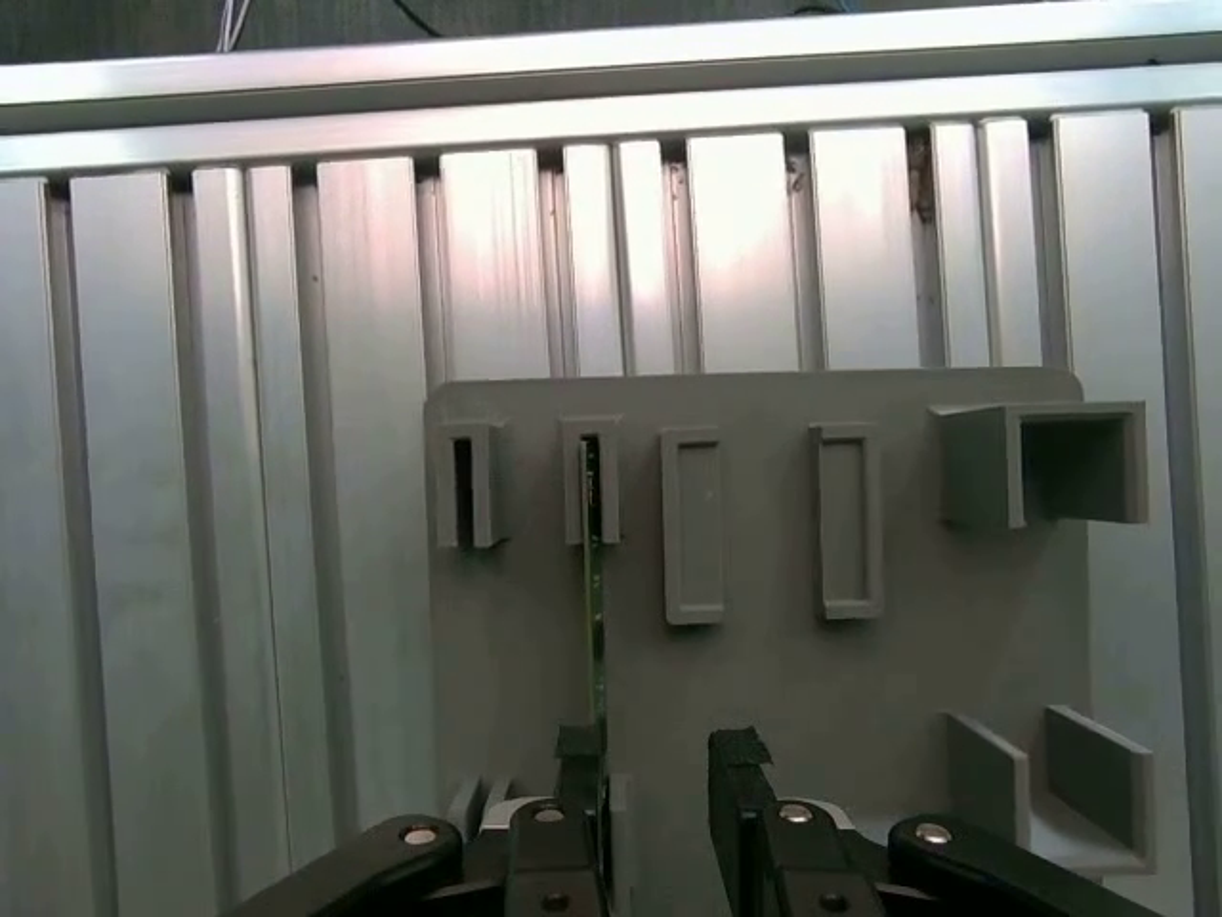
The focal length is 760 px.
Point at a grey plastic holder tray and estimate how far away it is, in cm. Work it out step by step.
Pixel: (846, 554)
Opposite edges: (436, 652), (1087, 635)
Size in the image = sqrt((1087 - 436)^2 + (652 - 635)^2) = 651 px
True size ≈ 20.4 cm
Distance = focal length * true size / size in the image = 760 * 20.4 / 651 = 23.8 cm
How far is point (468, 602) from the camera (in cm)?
23.4
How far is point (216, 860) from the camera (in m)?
0.238
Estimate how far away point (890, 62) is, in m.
0.242
